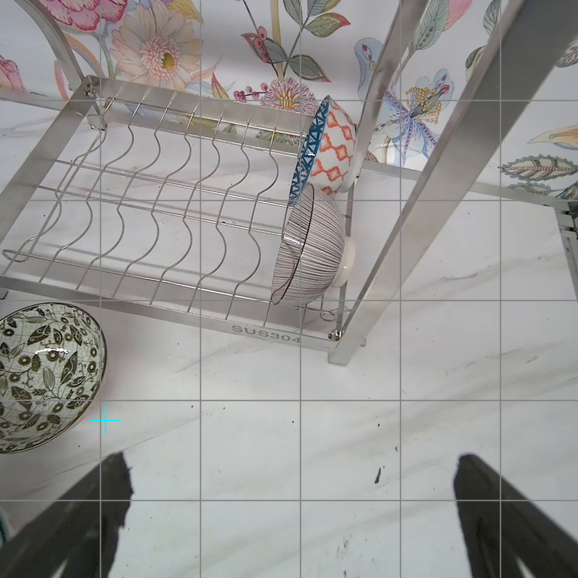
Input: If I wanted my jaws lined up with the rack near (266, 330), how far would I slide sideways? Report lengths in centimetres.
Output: 1.8 left
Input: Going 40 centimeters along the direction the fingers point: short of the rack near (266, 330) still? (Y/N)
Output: N
